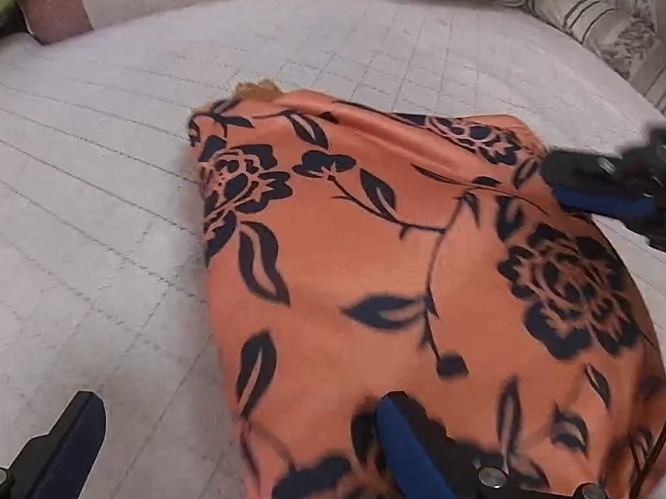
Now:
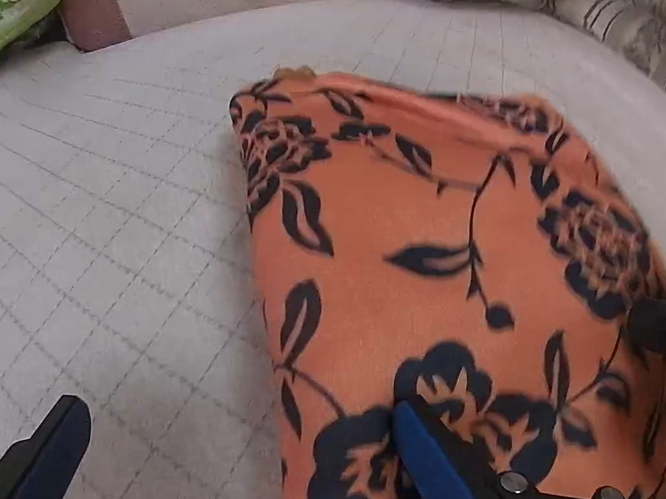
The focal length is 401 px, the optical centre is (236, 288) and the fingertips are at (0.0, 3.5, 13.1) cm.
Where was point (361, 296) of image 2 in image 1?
[316, 348]
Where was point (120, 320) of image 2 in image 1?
[79, 352]
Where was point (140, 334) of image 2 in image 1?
[100, 368]
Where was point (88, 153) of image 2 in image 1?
[44, 164]
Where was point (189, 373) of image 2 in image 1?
[149, 409]
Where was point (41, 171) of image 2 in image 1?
out of view
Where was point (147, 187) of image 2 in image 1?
[103, 205]
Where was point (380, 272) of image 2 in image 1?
[336, 324]
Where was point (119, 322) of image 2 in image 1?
[79, 354]
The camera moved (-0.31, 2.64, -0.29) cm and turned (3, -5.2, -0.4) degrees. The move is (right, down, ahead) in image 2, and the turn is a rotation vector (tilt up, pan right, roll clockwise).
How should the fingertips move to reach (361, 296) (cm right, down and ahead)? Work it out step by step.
Same point in image 1: (316, 348)
Lens distortion: small
Without the rotation = (316, 348) rotated by (-3, 5.2, 0.4) degrees = (355, 372)
Disparity in y = 372 - 296 = 76 px
Pixels from centre = 372 - 288 = 84 px
Depth = (focal length · move down - pixels from centre · move ahead) / disparity = (401 · 2.64 - 84 · (-0.29)) / 76 = (1058.64 - (-24.36)) / 76 = 1083 / 76 = 14.2 cm
Right of the camera ≈ 4.6 cm
Down from the camera ≈ 0.3 cm
Offset = (right, down, depth) - fingertips = (4.6, 0.3, 14.2) - (0.0, 3.5, 13.1) = (4.6, -3.2, 1.1) cm
Would closing now pinch that exact spot? no
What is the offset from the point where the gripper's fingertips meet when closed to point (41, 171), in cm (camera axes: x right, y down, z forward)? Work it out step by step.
Same point in image 1: out of view, so can't triangulate
Estimated depth ≈ 29.8 cm
Right of the camera ≈ -16.4 cm
Down from the camera ≈ -9.8 cm
Offset = (right, down, depth) - fingertips = (-16.4, -9.8, 29.8) - (0.0, 3.5, 13.1) = (-16.4, -13.3, 16.7) cm
Would closing now pinch that exact spot? no
